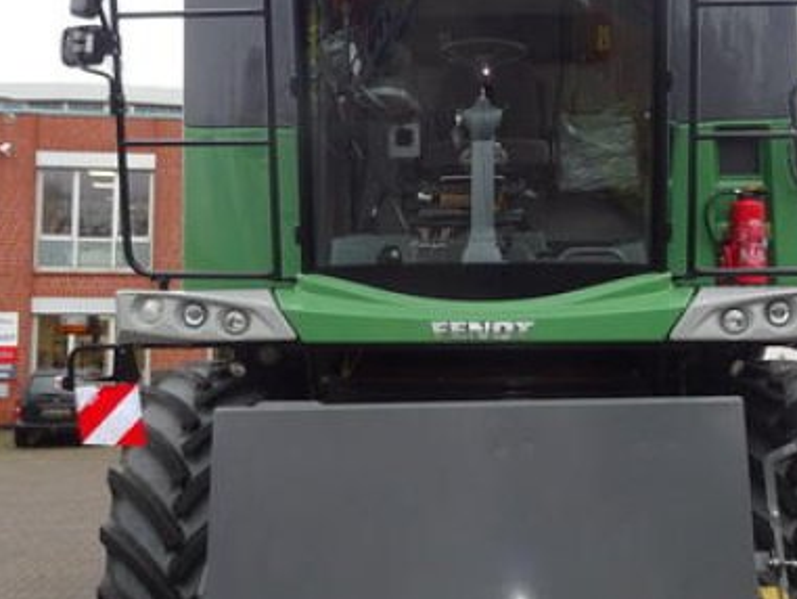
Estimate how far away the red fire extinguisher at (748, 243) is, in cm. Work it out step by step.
Edges: (745, 190), (745, 285)
Real span: about 37.1 cm
Apparent span = 285 - 190 = 95 px
Focal length: about 1160 px
Depth = focal length * real span / apparent span = 1160 * 37.1 / 95 = 453.0 cm
